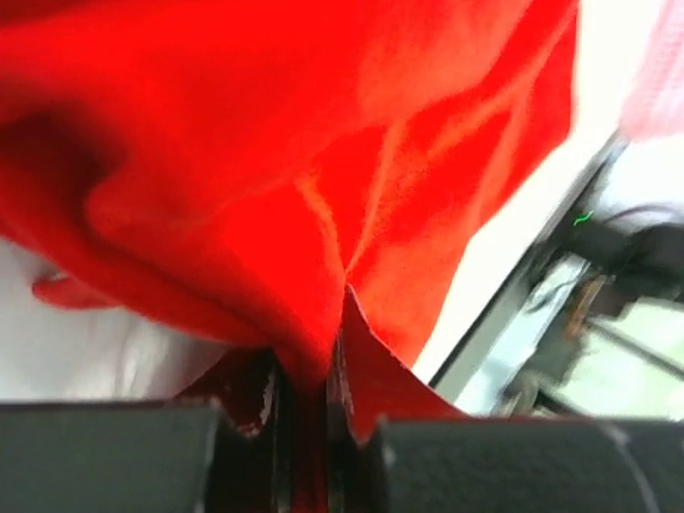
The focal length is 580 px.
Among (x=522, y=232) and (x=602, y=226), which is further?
(x=602, y=226)

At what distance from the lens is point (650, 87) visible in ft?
1.870

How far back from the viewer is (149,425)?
33 mm

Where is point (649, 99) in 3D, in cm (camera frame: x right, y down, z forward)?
(30.6, -15.6, 57.8)

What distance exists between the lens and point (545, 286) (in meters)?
0.692

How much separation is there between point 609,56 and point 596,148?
17.1cm

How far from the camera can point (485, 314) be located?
0.544 metres

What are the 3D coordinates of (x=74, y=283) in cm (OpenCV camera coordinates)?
(-5.0, 0.5, 10.7)

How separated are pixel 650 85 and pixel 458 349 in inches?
12.77

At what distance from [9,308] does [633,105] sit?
0.636 meters

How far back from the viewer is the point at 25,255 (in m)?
0.101

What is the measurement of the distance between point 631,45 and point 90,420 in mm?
537

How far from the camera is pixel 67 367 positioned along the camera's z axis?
12.5 centimetres

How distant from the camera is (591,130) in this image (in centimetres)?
51.9

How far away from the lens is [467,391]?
0.653 meters

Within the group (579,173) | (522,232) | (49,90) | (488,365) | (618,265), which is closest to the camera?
(49,90)

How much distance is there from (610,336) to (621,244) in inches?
145.71

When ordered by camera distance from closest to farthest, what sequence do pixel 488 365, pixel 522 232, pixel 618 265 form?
pixel 522 232, pixel 618 265, pixel 488 365

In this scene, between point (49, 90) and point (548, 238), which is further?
point (548, 238)

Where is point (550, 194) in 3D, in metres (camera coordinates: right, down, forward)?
(0.179, -0.054, 0.503)

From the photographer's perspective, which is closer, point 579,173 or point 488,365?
point 579,173

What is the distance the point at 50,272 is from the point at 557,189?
494mm

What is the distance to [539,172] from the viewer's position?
426 mm
